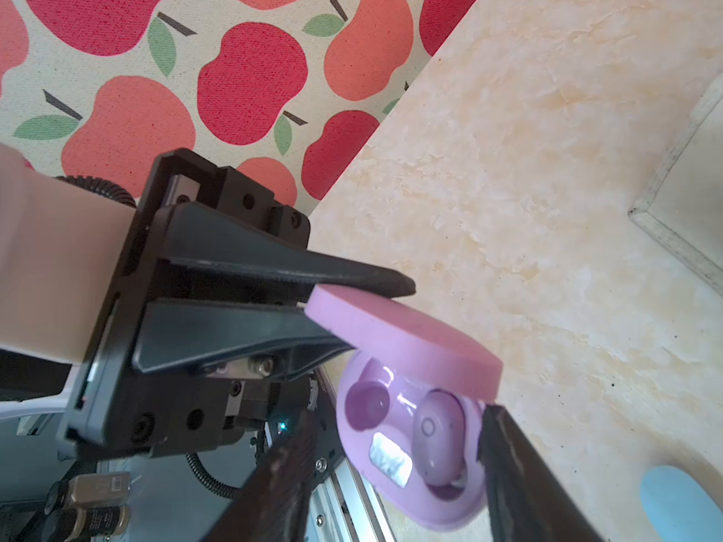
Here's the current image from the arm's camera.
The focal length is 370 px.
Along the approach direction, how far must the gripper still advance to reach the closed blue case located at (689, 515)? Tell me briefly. About 7.5 centimeters along the axis.
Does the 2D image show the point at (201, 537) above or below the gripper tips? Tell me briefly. In the 2D image, the point at (201, 537) is below the gripper tips.
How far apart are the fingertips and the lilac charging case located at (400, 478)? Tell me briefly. About 1.8 centimeters straight-line.
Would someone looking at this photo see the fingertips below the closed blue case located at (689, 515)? No.
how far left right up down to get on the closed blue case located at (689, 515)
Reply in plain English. 19.0 centimeters to the right and 18.1 centimeters down in the end effector's frame.
